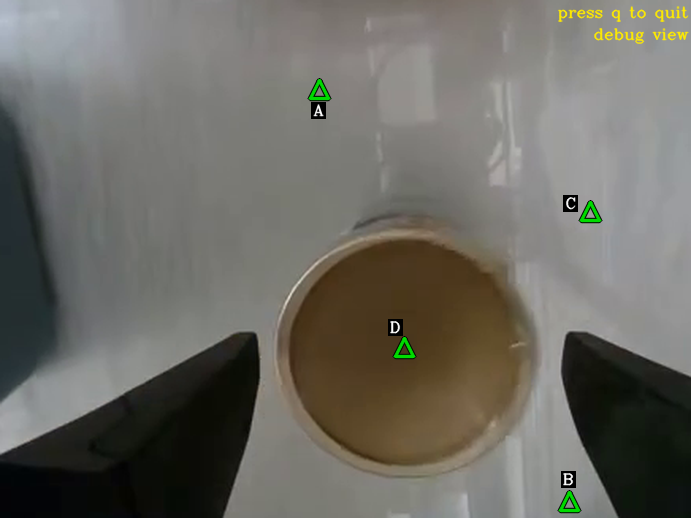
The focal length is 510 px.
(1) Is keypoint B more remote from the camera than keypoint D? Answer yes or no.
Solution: Yes
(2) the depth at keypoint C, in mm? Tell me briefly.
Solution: Its depth is about 205 millimetres.
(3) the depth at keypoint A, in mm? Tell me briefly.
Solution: Around 210 millimetres.
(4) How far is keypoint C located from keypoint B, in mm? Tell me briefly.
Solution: About 135 millimetres, straight-line.
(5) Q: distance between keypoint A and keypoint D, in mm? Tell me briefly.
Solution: Roughly 135 millimetres in a straight line.
